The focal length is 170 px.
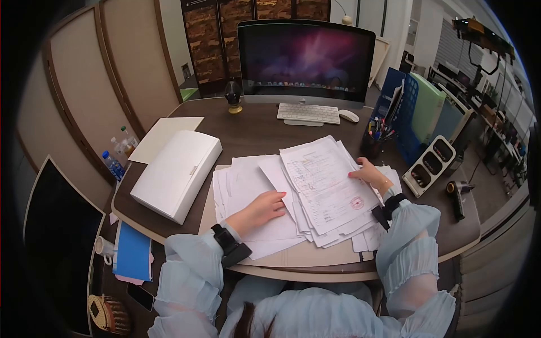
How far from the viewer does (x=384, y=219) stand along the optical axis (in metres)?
0.367

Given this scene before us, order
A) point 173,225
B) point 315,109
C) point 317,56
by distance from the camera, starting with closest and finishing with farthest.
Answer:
1. point 173,225
2. point 317,56
3. point 315,109

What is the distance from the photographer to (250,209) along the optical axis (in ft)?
1.223

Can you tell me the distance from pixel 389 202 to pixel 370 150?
26.1 cm

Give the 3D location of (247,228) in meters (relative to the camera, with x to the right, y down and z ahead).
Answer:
(-0.067, 0.138, 0.368)

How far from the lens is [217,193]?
1.656 ft

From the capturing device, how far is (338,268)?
1.190 feet

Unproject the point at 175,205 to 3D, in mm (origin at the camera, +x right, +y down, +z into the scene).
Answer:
(-284, 109, 411)

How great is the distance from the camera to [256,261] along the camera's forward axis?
0.378 meters

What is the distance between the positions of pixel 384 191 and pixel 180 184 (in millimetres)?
574

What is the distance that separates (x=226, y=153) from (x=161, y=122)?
0.527 m

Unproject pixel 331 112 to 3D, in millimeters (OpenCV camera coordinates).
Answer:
(248, -248, 746)

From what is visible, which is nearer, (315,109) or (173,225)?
(173,225)

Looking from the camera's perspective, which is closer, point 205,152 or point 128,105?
point 205,152

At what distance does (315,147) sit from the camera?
0.598 m

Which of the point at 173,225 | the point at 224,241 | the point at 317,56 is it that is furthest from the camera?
the point at 317,56

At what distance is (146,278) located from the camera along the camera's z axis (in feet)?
1.234

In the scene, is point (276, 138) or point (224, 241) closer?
point (224, 241)

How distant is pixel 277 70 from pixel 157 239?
1321mm

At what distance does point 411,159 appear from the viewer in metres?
0.550

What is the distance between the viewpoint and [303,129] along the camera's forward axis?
2.285 ft

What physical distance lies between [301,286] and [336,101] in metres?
0.833

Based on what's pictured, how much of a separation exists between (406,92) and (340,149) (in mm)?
432
